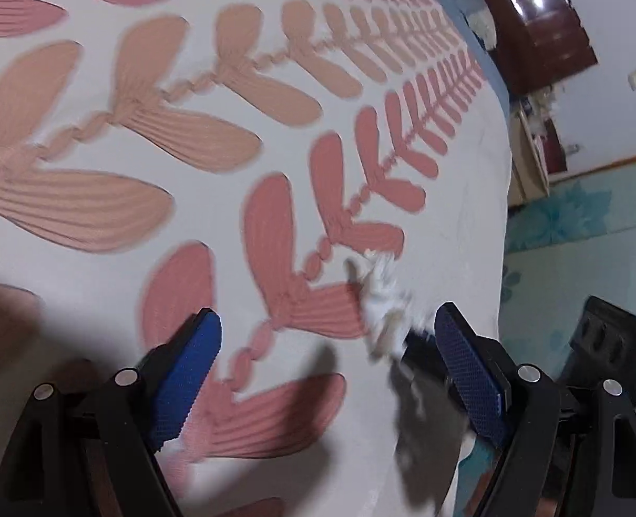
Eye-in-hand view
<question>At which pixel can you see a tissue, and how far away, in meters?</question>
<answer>[381, 307], 0.183 m</answer>
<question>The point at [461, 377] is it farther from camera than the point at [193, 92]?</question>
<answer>No.</answer>
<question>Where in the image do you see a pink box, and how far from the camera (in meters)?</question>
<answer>No pink box in view, so I can't say.</answer>
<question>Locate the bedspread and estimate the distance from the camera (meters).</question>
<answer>[116, 260], 0.097 m</answer>
